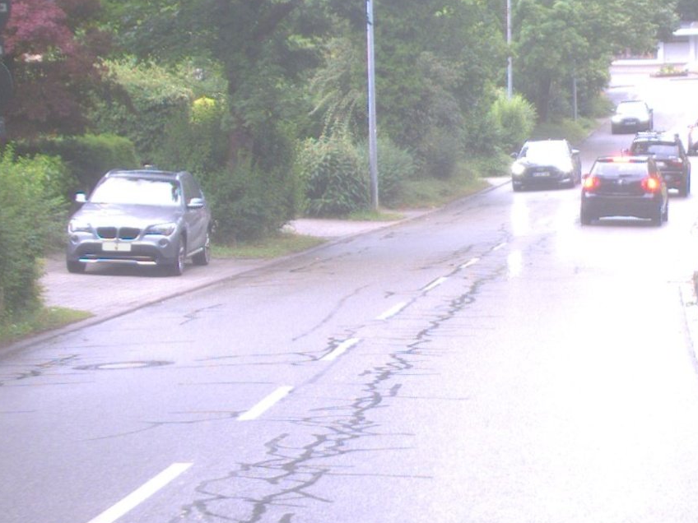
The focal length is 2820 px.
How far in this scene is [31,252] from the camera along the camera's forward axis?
28957 millimetres

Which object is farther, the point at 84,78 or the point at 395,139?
the point at 395,139

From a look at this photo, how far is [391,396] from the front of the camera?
21.4 m

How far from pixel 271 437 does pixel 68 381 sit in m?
6.34

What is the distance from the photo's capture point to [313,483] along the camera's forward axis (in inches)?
609

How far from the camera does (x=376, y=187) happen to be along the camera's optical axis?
214ft

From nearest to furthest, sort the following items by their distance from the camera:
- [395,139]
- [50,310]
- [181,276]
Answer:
[50,310], [181,276], [395,139]

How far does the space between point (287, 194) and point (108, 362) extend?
81.3 ft

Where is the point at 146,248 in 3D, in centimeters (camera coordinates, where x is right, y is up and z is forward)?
(-306, 19, 4298)

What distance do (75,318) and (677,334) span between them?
736 centimetres

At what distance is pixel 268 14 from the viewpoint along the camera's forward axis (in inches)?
2034

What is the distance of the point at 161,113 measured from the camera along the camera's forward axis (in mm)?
52553

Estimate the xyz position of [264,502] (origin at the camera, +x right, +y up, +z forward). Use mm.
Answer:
(-430, -1225, 14514)

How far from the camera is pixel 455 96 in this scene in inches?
2979

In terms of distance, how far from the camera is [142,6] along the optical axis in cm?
5350

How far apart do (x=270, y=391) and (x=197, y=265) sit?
21.0 meters

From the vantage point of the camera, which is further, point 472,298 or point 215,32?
point 215,32

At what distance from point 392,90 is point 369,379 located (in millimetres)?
50547

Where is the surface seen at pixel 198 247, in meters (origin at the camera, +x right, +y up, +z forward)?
(-2.29, 0.21, 43.20)

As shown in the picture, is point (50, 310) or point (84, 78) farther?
point (84, 78)

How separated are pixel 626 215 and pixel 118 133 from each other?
12230 millimetres

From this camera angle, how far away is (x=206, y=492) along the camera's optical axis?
588 inches

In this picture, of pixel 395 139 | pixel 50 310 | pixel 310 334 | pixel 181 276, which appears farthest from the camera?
pixel 395 139
